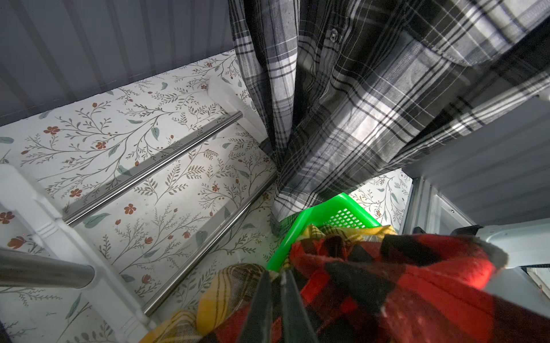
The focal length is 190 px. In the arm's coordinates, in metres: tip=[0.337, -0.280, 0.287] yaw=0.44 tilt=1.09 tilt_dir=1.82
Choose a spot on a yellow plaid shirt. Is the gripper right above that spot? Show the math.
Yellow plaid shirt: pixel (226, 285)
Where the gripper would land: (230, 295)
Error right in the picture ≈ -0.004 m
Error up in the picture ≈ 0.010 m
Picture right, in the arm's axes = (cos(yaw), sin(yaw)) = (cos(0.44), sin(0.44)) = (0.905, 0.426)
Picture up, in the arm's axes = (-sin(yaw), cos(yaw)) = (-0.426, 0.905)
Move = error right * picture right + error up * picture up = -0.004 * (0.905, 0.426) + 0.010 * (-0.426, 0.905) = (-0.008, 0.007) m
Target = tip + move = (0.337, -0.280) + (-0.008, 0.007) = (0.329, -0.273) m
Distance to move = sqrt((-0.008)^2 + 0.007^2) = 0.011 m
Lined up (within 0.02 m)? 0.011 < 0.02, so yes
